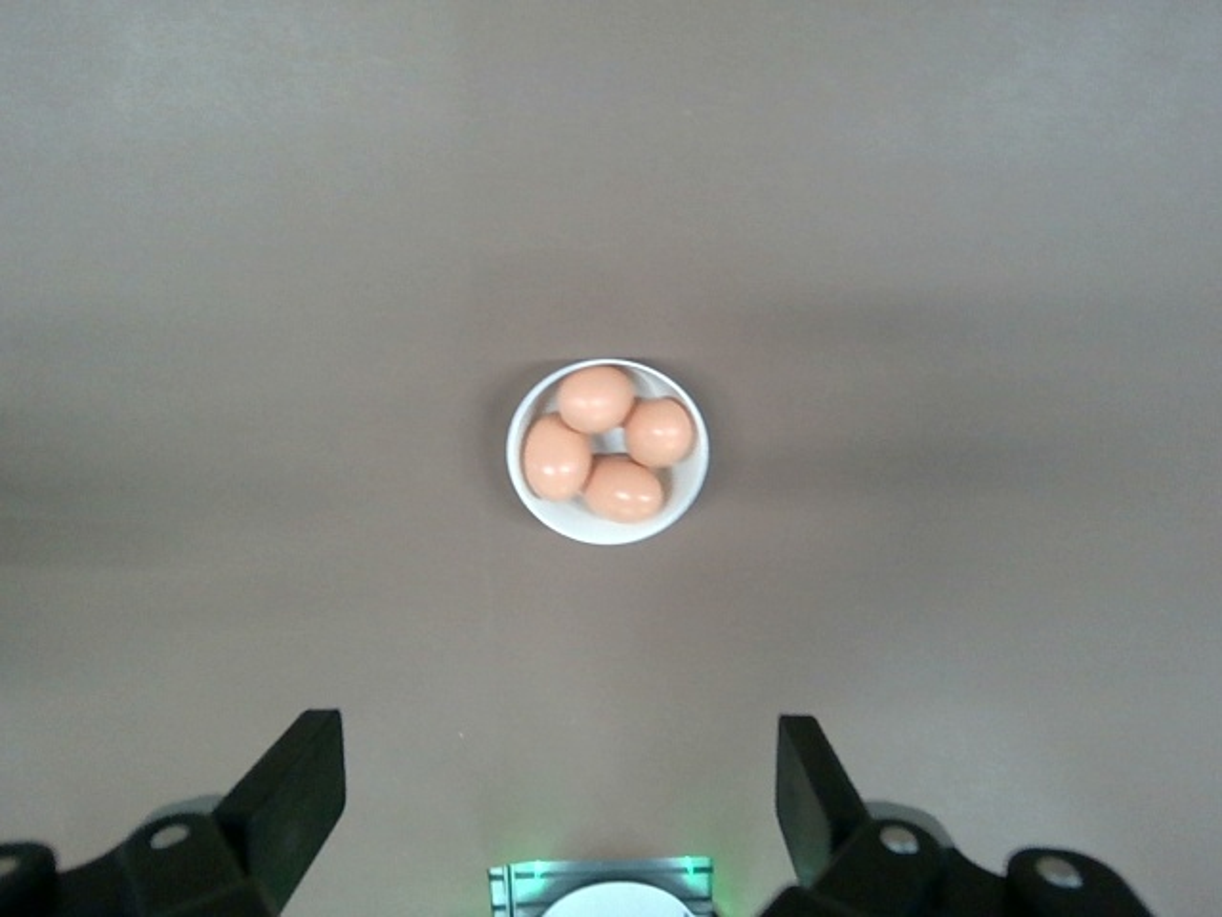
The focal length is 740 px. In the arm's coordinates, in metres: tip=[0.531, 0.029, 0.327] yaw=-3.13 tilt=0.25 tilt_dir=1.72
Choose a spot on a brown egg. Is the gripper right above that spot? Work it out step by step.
Brown egg: pixel (558, 457)
Going straight down, the gripper lands at: (574, 390)
Offset right in the image ≈ -0.011 m
Offset up in the image ≈ -0.042 m
Image right, in the arm's axes = (cos(yaw), sin(yaw)) = (cos(-3.13), sin(-3.13)) = (-1.000, -0.012)
Image up, in the arm's axes = (-sin(yaw), cos(yaw)) = (0.012, -1.000)
Move = offset right × image right + offset up × image up = -0.011 × (-1.000, -0.012) + (-0.042) × (0.012, -1.000) = (0.010, 0.042) m
Target = tip + move = (0.531, 0.029) + (0.010, 0.042) = (0.541, 0.071) m
Length of the move = √(0.010² + 0.042²) = 0.043 m
Lined up (within 0.02 m)? 0.043 ≥ 0.02, so no
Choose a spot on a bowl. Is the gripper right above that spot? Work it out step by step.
Bowl: pixel (566, 516)
Going straight down, the gripper lands at: (574, 390)
Offset right in the image ≈ -0.008 m
Offset up in the image ≈ -0.086 m
Image right, in the arm's axes = (cos(yaw), sin(yaw)) = (cos(-3.13), sin(-3.13)) = (-1.000, -0.012)
Image up, in the arm's axes = (-sin(yaw), cos(yaw)) = (0.012, -1.000)
Move = offset right × image right + offset up × image up = -0.008 × (-1.000, -0.012) + (-0.086) × (0.012, -1.000) = (0.007, 0.086) m
Target = tip + move = (0.531, 0.029) + (0.007, 0.086) = (0.538, 0.115) m
Length of the move = √(0.007² + 0.086²) = 0.086 m
Lined up (within 0.02 m)? 0.086 ≥ 0.02, so no
